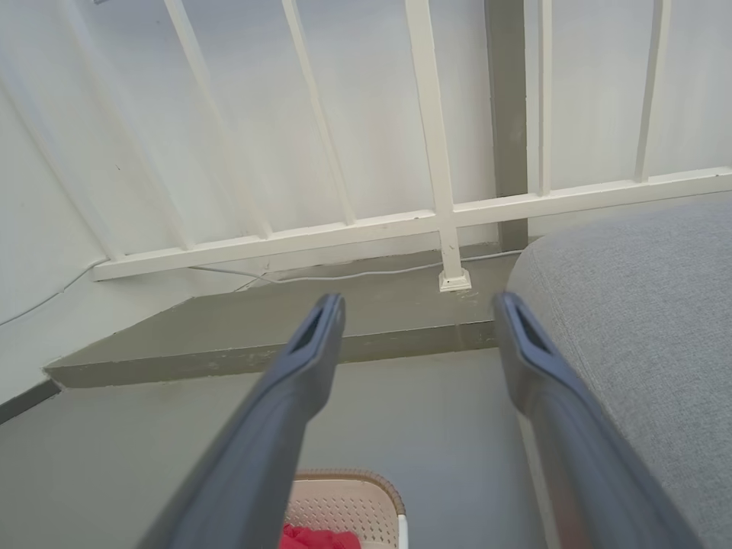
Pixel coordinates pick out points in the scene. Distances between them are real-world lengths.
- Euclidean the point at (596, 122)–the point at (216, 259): 942 millimetres
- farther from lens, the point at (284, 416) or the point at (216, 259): the point at (216, 259)
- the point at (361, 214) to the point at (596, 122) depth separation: 224 millimetres
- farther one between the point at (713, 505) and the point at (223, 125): the point at (223, 125)
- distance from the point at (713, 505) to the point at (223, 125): 824 millimetres
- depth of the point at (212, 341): 887 millimetres
